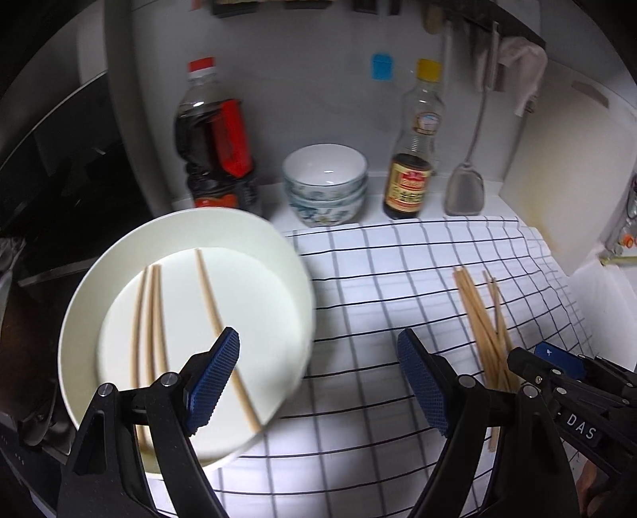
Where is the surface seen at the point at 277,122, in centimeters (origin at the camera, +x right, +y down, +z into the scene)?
(-6.2, -21.9, 32.3)

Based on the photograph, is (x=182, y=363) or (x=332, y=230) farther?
(x=332, y=230)

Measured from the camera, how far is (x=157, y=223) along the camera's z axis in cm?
26.1

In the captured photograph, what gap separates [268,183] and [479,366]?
0.41 m

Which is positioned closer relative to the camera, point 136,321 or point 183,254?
point 136,321

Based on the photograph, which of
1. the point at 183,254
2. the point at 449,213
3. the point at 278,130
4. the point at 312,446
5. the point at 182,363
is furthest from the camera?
the point at 449,213

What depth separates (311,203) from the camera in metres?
0.30

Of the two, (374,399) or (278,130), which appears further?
(278,130)

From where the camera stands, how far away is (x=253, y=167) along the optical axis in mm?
290

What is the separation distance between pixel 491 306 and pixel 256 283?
0.31 metres

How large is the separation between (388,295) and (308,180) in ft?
0.57

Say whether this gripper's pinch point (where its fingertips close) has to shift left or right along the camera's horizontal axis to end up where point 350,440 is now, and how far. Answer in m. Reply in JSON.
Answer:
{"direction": "right", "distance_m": 0.029}

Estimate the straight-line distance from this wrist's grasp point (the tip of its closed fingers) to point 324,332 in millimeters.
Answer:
129

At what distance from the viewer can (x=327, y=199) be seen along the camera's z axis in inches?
11.77

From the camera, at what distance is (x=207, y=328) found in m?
0.23

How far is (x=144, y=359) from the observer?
19.7cm

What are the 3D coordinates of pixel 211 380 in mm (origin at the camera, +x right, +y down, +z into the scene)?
(-40, 43, 79)

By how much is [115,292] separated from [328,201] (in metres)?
0.31

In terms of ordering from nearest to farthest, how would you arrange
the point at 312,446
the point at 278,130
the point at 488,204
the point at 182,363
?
1. the point at 312,446
2. the point at 182,363
3. the point at 278,130
4. the point at 488,204

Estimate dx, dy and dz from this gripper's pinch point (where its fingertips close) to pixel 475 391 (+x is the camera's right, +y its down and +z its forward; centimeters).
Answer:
(5.3, 0.7, -6.8)

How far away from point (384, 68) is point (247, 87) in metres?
0.19

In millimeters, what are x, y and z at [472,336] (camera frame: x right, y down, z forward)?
(186, 85, 244)

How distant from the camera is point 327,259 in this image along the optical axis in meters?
0.31

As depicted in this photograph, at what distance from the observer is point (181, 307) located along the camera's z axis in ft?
0.80

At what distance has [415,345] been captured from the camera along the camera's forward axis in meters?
0.10

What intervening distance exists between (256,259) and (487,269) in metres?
0.34

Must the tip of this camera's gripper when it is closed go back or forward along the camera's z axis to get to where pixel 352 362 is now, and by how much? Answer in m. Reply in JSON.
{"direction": "forward", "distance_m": 0.101}
